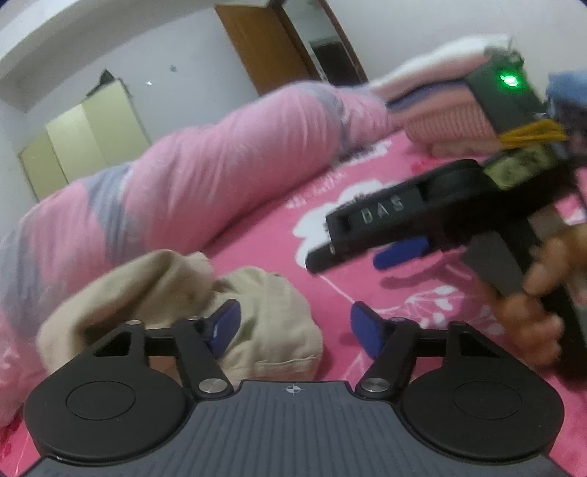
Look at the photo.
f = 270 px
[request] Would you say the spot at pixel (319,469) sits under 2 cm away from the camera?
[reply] no
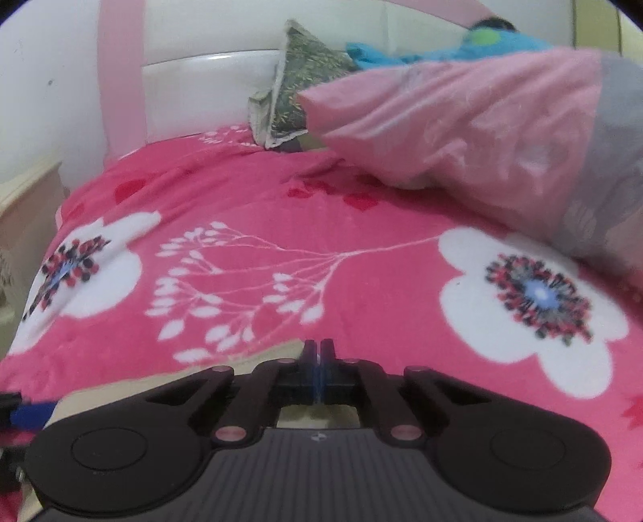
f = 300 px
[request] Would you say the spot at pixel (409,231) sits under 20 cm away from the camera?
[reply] no
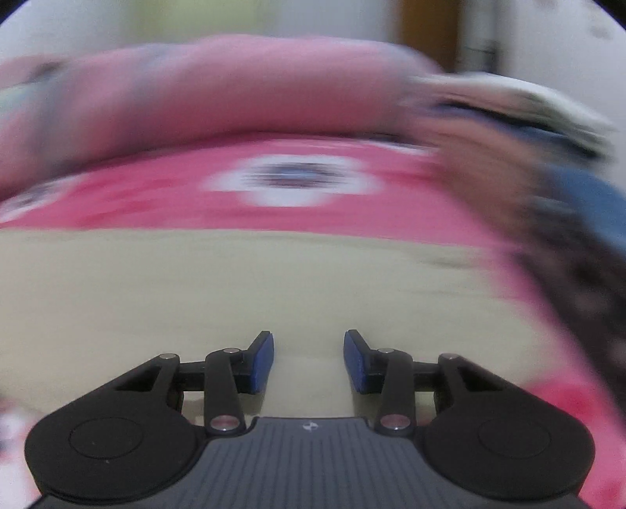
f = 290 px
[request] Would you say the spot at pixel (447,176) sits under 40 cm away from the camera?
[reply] no
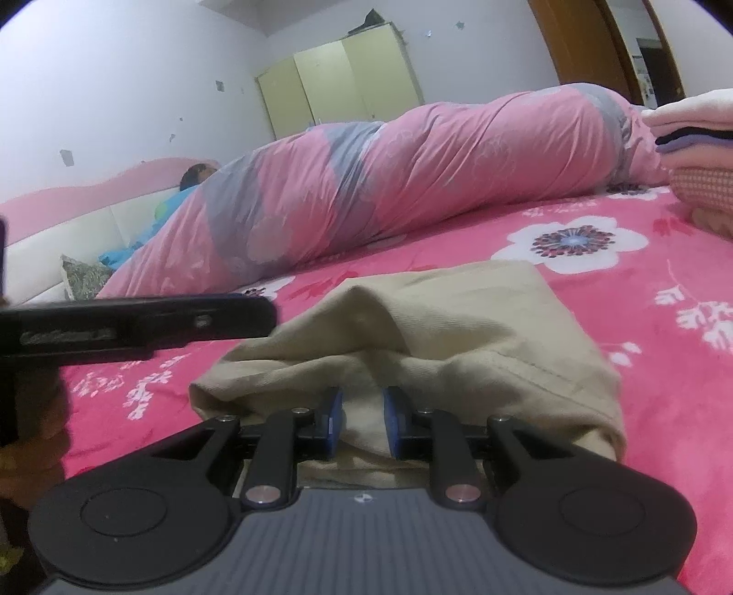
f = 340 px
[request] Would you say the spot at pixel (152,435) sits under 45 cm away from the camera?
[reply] yes
